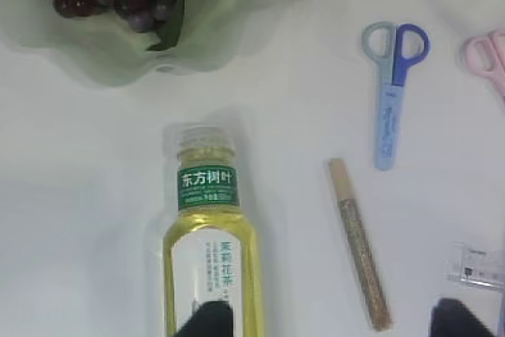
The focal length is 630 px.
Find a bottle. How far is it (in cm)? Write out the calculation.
Position in the image: (210, 242)
Edge pixels: (164, 286), (259, 279)
Size in pixels = √((259 − 164)² + (286 − 279)²) = 95 px
Physical size ≈ 6.0 cm
Depth = focal length × physical size / size in pixels = 630 × 6.0 / 95 = 39.8 cm
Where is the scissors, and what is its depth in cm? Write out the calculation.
Position in the image: (392, 64)
Edge pixels: (395, 26), (395, 154)
Size in pixels = 154 − 26 = 128 px
Physical size ≈ 10.7 cm
Depth = focal length × physical size / size in pixels = 630 × 10.7 / 128 = 52.7 cm
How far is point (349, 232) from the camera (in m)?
0.46
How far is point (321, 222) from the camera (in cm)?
46.9
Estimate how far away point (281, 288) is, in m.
0.46
